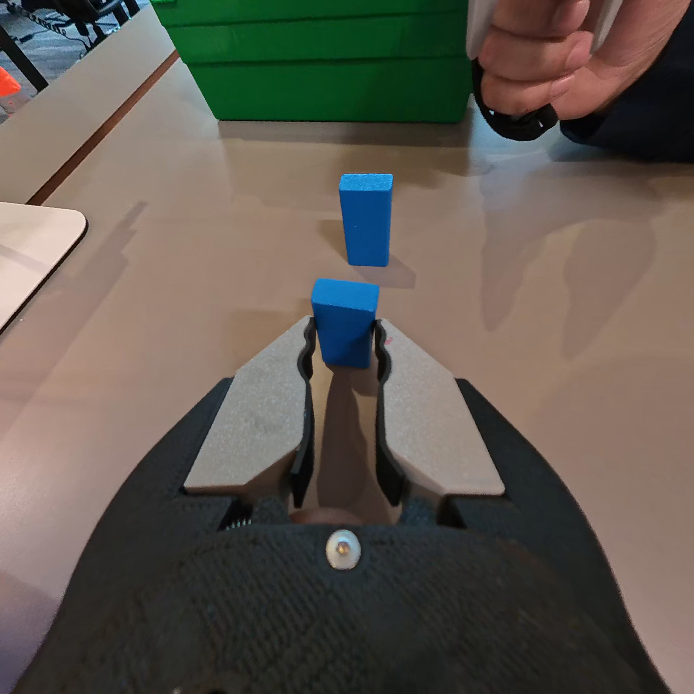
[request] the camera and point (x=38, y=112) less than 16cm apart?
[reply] no
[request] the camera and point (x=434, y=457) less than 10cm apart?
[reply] yes
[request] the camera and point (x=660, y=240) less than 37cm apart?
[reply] yes
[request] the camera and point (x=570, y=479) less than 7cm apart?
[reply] no
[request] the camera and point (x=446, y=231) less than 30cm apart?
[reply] yes
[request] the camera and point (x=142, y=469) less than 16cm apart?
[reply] yes
